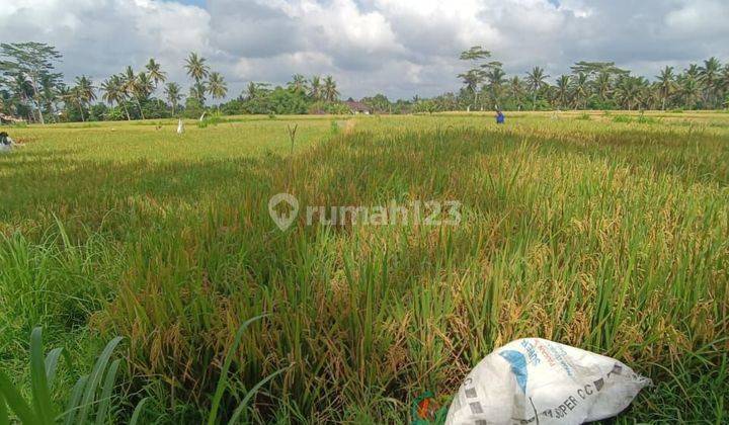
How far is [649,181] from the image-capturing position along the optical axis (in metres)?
2.46

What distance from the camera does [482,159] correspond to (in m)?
3.41

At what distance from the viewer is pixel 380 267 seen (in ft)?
4.42

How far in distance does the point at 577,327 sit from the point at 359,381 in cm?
70

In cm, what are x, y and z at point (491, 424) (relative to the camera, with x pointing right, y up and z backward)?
(31, -51, -89)

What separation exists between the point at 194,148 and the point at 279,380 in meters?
8.95

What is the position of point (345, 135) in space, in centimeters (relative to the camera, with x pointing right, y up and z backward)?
(-41, 168, -800)

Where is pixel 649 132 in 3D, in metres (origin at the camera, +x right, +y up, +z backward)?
(5.68, 1.60, -7.34)

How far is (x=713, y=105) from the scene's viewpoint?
5644 centimetres

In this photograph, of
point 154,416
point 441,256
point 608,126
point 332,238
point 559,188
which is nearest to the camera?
point 154,416

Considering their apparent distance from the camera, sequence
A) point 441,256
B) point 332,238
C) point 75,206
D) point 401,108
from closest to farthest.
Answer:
point 441,256 < point 332,238 < point 75,206 < point 401,108

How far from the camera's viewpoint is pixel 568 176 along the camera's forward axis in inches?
103

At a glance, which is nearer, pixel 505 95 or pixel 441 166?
pixel 441 166

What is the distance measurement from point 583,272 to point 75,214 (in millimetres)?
3465

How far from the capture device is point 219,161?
20.7ft

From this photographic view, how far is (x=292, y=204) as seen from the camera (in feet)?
7.49

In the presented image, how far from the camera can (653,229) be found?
1616 millimetres

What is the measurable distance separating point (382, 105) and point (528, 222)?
258ft

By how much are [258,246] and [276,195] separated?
32.3 inches

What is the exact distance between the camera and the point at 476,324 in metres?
1.12

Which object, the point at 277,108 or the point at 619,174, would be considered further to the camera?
the point at 277,108

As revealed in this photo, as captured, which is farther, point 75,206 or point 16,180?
point 16,180

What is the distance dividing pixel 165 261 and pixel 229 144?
30.2ft
